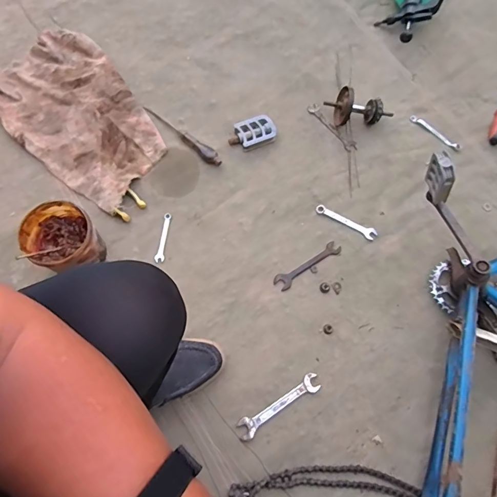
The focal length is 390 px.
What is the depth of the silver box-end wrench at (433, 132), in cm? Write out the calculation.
Edges: (410, 116), (460, 150)
Actual span parallel to the image plane ≈ 15.1 cm
Span in pixels = √((460 - 410)² + (150 - 116)²) = 60 px
Distance from the camera = focal length × actual span / span in pixels = 390 × 15.1 / 60 = 98.2 cm
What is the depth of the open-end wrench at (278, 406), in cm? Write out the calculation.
Edges: (240, 440), (318, 384)
Actual span parallel to the image plane ≈ 18.1 cm
Span in pixels = √((318 - 240)² + (440 - 384)²) = 96 px
Distance from the camera = focal length × actual span / span in pixels = 390 × 18.1 / 96 = 73.5 cm
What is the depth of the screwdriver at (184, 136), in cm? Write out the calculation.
Edges: (144, 106), (221, 164)
Actual span parallel to the image plane ≈ 22.9 cm
Span in pixels = √((221 - 144)² + (164 - 106)²) = 96 px
Distance from the camera = focal length × actual span / span in pixels = 390 × 22.9 / 96 = 93.0 cm
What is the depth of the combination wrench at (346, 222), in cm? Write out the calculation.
Edges: (316, 206), (376, 237)
Actual span parallel to the image plane ≈ 15.3 cm
Span in pixels = √((376 - 316)² + (237 - 206)²) = 68 px
Distance from the camera = focal length × actual span / span in pixels = 390 × 15.3 / 68 = 87.8 cm
